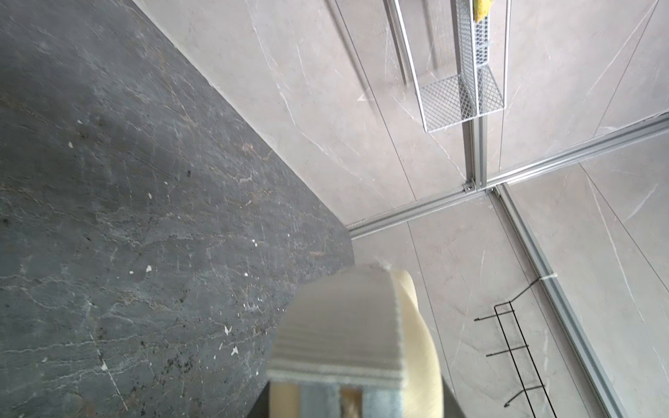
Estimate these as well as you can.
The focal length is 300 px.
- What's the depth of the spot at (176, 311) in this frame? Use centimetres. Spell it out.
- Thirty centimetres.
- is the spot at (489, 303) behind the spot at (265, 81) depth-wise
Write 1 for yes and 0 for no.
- 1
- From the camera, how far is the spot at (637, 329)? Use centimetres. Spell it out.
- Sixty centimetres.
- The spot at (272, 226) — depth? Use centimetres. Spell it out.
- Fifty-one centimetres.
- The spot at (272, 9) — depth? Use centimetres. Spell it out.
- Forty-two centimetres.
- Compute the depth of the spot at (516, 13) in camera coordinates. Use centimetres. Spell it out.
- Forty-six centimetres.
